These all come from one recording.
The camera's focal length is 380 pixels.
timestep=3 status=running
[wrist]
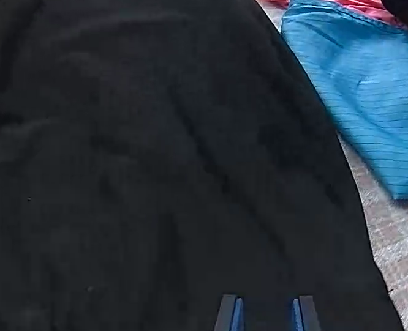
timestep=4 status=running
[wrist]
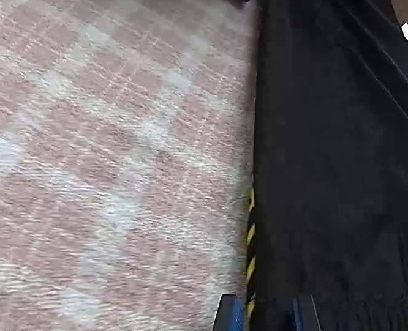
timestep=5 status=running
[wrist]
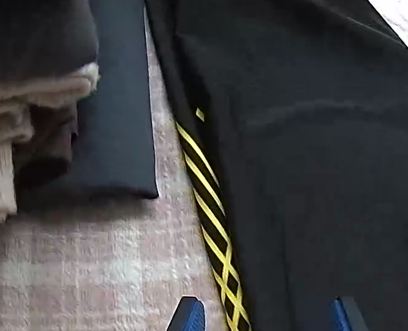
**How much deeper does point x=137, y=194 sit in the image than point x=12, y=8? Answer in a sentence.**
From the viewpoint, point x=137, y=194 is farther than point x=12, y=8 by approximately 84 mm.

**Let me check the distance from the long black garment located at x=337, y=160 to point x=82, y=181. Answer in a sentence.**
The distance separating the long black garment located at x=337, y=160 and point x=82, y=181 is roughly 141 mm.

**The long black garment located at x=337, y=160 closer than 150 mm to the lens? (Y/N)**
N.

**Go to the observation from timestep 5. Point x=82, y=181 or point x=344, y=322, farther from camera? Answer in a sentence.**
Comparing point x=82, y=181 with point x=344, y=322, the object at greater depth is point x=82, y=181.

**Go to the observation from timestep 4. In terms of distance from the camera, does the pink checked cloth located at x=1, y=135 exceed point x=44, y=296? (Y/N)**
Y.

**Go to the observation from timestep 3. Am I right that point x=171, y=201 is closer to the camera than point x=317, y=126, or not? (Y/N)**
Y.

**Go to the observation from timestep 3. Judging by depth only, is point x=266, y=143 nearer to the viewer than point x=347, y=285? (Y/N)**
N.

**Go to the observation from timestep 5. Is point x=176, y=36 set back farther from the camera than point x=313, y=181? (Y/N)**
Y.

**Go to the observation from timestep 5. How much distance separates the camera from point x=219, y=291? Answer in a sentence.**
Looking through the camera, point x=219, y=291 is about 156 mm away.

